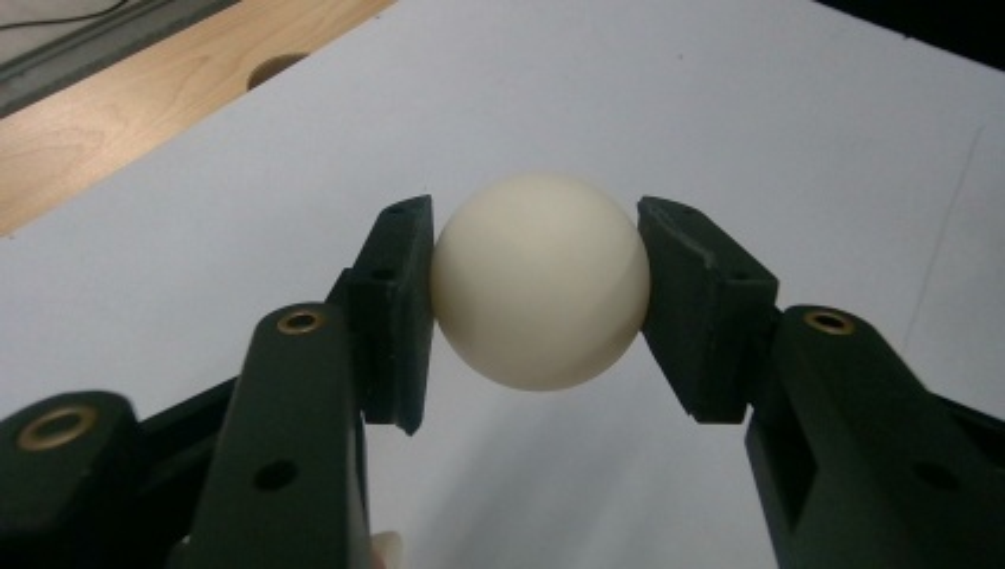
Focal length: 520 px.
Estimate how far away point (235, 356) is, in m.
0.176
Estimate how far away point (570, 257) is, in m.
0.096
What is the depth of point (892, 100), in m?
0.278
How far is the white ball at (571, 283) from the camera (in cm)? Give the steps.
Real span ≈ 4.3 cm
Opposite edges: (432, 283), (648, 283)
Apparent span = 648 - 432 = 216 px
Depth = focal length × real span / apparent span = 520 × 4.3 / 216 = 10.4 cm
